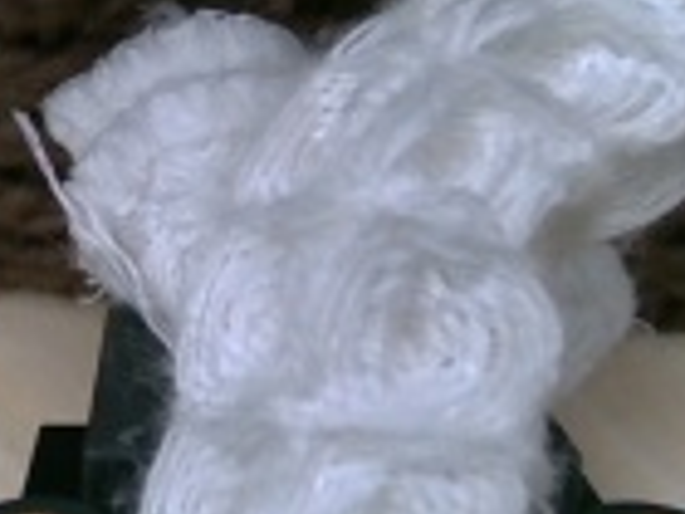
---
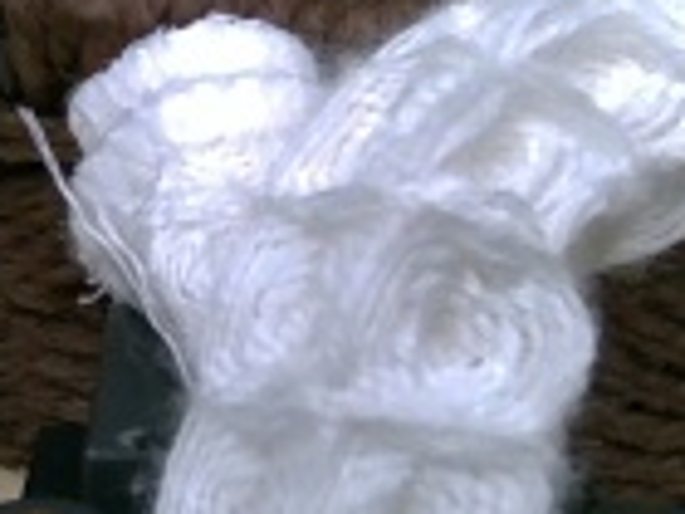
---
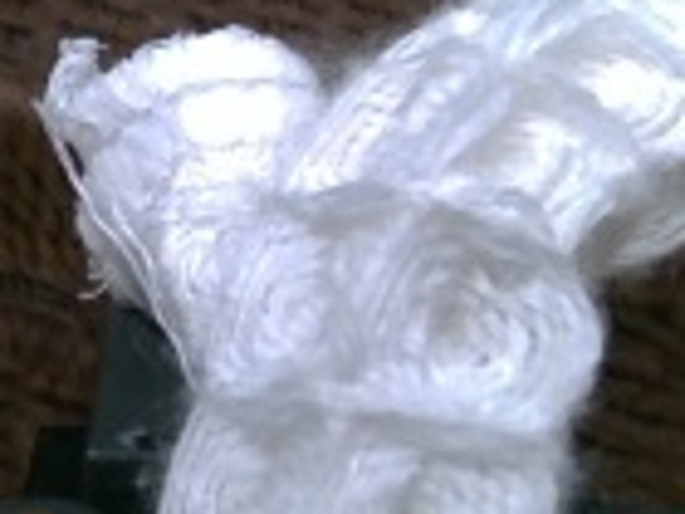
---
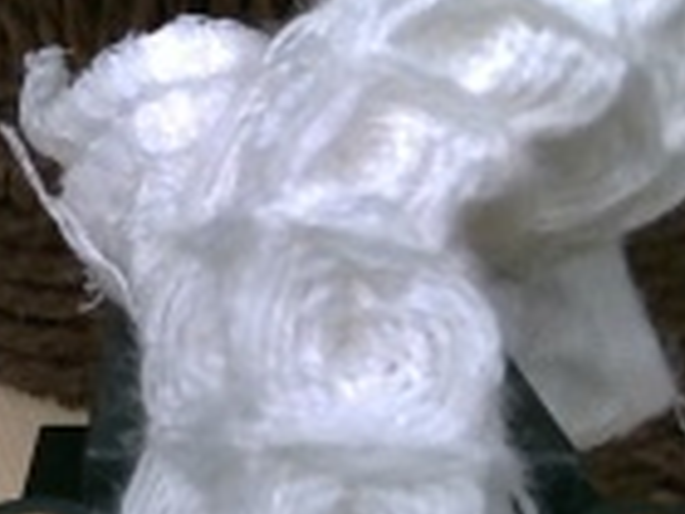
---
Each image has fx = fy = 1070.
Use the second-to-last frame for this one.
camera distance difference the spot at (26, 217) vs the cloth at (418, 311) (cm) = 5
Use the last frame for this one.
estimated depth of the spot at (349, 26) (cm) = 7
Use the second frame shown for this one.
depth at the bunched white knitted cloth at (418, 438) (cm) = 7
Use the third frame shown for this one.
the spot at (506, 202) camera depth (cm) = 7
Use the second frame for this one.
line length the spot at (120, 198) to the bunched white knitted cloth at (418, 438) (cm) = 3
